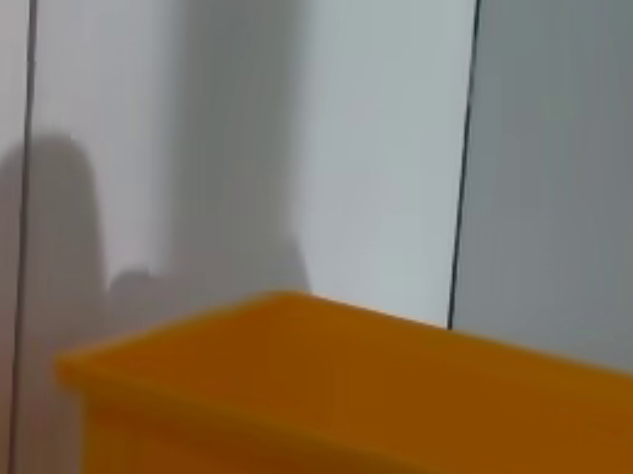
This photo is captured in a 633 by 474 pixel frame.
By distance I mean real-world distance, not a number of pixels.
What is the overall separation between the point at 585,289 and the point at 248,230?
0.26 meters

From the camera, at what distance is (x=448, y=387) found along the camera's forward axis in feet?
1.90

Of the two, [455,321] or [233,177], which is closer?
[233,177]

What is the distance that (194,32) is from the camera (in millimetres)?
669

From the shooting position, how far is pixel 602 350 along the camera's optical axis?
2.972 ft

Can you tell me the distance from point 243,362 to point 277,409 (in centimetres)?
3.0

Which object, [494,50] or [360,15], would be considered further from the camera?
[494,50]

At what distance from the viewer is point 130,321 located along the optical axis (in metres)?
0.67

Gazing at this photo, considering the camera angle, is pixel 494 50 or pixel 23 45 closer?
pixel 23 45

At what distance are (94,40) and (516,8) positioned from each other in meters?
0.36

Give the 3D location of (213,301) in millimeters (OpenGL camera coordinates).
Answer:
(-50, -32, -725)

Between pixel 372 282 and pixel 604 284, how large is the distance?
14.2cm

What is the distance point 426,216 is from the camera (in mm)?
898

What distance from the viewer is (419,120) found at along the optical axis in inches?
34.20

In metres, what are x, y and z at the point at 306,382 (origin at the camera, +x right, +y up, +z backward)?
(-0.004, -0.058, -0.609)

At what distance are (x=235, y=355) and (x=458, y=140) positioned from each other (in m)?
0.36

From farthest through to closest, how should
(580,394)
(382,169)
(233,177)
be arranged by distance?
(382,169) → (233,177) → (580,394)

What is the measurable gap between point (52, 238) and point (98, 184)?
0.113 feet

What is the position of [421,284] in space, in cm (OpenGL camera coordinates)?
(6.3, -2.8, -90.9)

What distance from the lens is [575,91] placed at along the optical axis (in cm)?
88.4

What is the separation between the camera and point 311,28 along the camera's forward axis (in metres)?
0.75

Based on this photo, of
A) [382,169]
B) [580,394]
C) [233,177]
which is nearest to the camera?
[580,394]

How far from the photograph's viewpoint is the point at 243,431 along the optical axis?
47.3 cm
